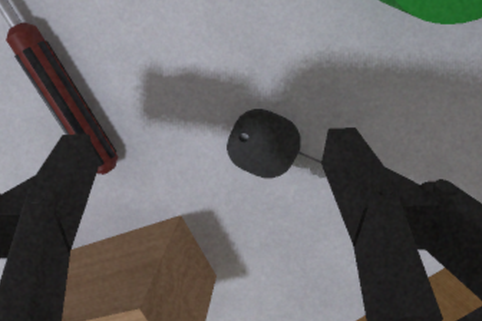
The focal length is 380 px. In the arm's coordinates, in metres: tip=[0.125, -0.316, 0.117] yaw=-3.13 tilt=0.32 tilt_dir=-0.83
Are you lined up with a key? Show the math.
Key: at (268, 145)
Where the gripper would land: (226, 111)
Offset right in the picture ≈ 0.018 m
Offset up in the picture ≈ -0.012 m
Picture right, in the arm's axes = (cos(yaw), sin(yaw)) = (cos(-3.13), sin(-3.13)) = (-1.000, -0.012)
Picture up, in the arm's axes = (-sin(yaw), cos(yaw)) = (0.012, -1.000)
Move = offset right · picture right + offset up · picture up = 0.018 · (-1.000, -0.012) + (-0.012) · (0.012, -1.000) = (-0.018, 0.012) m
Goal = tip + move = (0.125, -0.316) + (-0.018, 0.012) = (0.107, -0.304) m
Distance to move = √((-0.018)² + 0.012²) = 0.022 m
Lined up (within 0.02 m)? 0.022 ≥ 0.02, so no
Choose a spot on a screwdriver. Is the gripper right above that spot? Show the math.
Screwdriver: at (26, 40)
Where the gripper would land: (226, 111)
Offset right in the picture ≈ -0.077 m
Offset up in the picture ≈ 0.030 m
Picture right, in the arm's axes = (cos(yaw), sin(yaw)) = (cos(-3.13), sin(-3.13)) = (-1.000, -0.012)
Picture up, in the arm's axes = (-sin(yaw), cos(yaw)) = (0.012, -1.000)
Move = offset right · picture right + offset up · picture up = -0.077 · (-1.000, -0.012) + 0.030 · (0.012, -1.000) = (0.077, -0.029) m
Goal = tip + move = (0.125, -0.316) + (0.077, -0.029) = (0.202, -0.345) m
Distance to move = √(0.077² + (-0.029)²) = 0.082 m
Lined up (within 0.02 m)? 0.082 ≥ 0.02, so no
